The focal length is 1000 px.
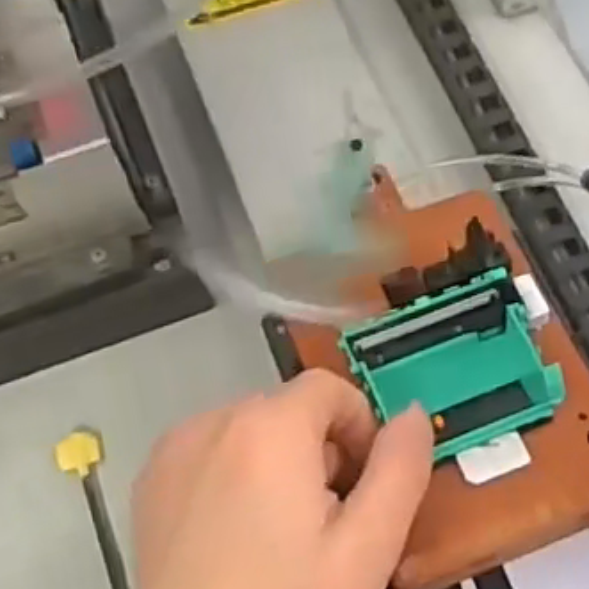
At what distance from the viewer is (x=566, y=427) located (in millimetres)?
361

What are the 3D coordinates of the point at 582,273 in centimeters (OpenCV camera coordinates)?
(14.3, -1.1, 48.4)

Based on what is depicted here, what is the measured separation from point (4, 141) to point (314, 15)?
21.4 cm

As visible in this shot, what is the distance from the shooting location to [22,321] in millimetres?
488

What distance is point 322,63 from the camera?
55.9 centimetres

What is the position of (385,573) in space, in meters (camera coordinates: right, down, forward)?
(0.029, 0.090, 0.316)

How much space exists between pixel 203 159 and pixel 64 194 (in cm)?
10.1

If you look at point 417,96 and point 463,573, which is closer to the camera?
point 463,573

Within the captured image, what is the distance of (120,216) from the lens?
49.0 centimetres

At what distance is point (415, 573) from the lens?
34.6cm

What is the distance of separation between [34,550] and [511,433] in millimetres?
238

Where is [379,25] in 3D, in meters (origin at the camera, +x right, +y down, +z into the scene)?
(0.053, -0.158, 0.606)

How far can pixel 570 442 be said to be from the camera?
358 mm

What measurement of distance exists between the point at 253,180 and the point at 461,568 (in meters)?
0.249

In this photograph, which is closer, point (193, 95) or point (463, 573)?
point (463, 573)

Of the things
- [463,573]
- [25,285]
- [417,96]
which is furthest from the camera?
[417,96]

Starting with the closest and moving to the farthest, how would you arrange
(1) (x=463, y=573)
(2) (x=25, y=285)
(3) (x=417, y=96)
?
(1) (x=463, y=573) < (2) (x=25, y=285) < (3) (x=417, y=96)

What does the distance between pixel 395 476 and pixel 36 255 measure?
0.753 ft

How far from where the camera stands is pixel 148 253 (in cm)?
49.4

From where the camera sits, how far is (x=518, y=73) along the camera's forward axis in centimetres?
56.2

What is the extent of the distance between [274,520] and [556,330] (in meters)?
0.146

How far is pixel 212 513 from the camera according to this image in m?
0.305
